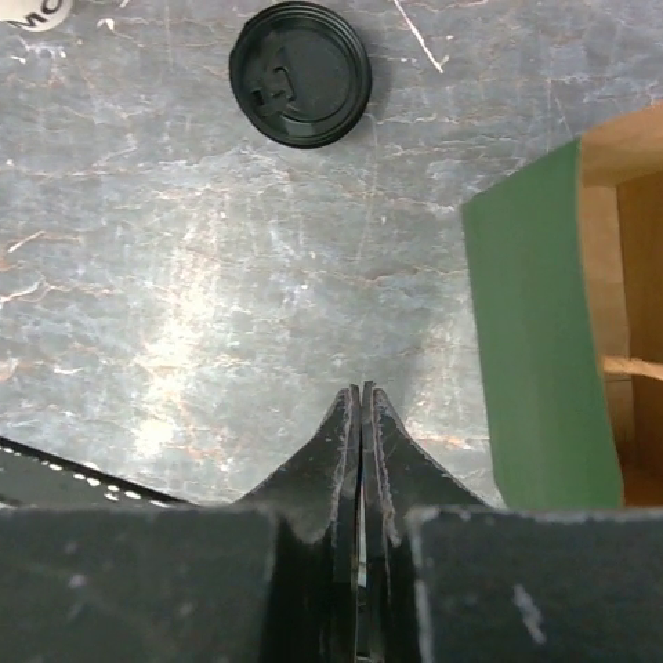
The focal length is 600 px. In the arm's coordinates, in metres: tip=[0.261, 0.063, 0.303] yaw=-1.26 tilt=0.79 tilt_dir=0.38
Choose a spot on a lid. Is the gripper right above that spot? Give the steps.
Lid: at (300, 65)
Where the gripper would land: (396, 314)
Gap right in the image ≈ -0.065 m
Gap up in the image ≈ 0.171 m
Image right, in the arm's axes = (cos(yaw), sin(yaw)) = (cos(-1.26), sin(-1.26)) = (0.306, -0.952)
Image up, in the arm's axes = (-sin(yaw), cos(yaw)) = (0.952, 0.306)
Move = gap right × image right + gap up × image up = -0.065 × (0.306, -0.952) + 0.171 × (0.952, 0.306) = (0.143, 0.114) m
Goal = tip + move = (0.261, 0.063) + (0.143, 0.114) = (0.404, 0.177) m
Length of the move = √(0.143² + 0.114²) = 0.183 m
Lined up (within 0.02 m)? 0.183 ≥ 0.02, so no
